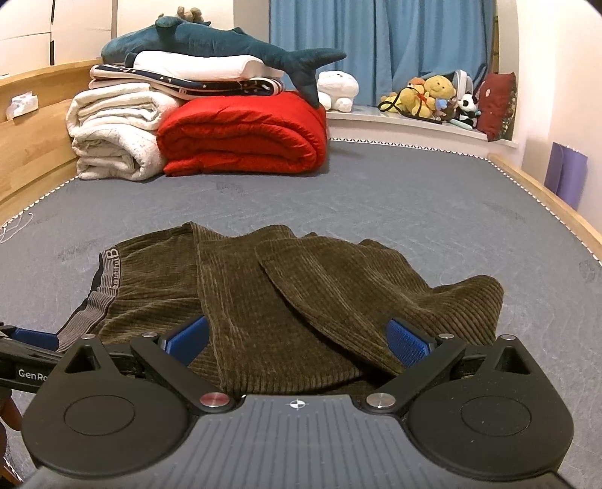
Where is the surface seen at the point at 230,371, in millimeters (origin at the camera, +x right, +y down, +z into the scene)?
(-65, 112, 243)

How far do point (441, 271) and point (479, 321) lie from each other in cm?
17.6

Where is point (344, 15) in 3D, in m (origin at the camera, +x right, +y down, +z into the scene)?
(0.309, -1.631, 1.408)

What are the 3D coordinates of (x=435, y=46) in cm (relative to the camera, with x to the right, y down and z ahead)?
(95.5, -145.1, 141.6)

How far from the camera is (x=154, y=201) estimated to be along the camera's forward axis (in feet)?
2.42

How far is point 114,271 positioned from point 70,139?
1.06 metres

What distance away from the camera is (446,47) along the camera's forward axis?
54.94 inches

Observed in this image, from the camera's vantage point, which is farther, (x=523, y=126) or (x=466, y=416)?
(x=523, y=126)

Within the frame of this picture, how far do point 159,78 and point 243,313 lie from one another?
98.0cm

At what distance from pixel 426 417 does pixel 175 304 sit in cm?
37.6

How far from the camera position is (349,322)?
12.74 inches

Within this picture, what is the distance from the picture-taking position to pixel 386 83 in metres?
1.60

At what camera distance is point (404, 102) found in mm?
1298

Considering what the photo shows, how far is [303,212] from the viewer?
2.125 ft

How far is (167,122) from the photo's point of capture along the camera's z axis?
812mm

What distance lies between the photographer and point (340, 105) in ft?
4.06

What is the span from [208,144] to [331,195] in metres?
0.46

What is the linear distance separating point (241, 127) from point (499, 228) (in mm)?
775

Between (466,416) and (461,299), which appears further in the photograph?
(461,299)

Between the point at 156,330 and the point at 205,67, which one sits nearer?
the point at 156,330

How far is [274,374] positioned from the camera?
0.26m

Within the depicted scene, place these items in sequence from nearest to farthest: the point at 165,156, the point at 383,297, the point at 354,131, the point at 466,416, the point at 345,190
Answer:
the point at 466,416, the point at 383,297, the point at 345,190, the point at 165,156, the point at 354,131

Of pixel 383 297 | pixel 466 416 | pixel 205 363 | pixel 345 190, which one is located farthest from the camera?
pixel 345 190
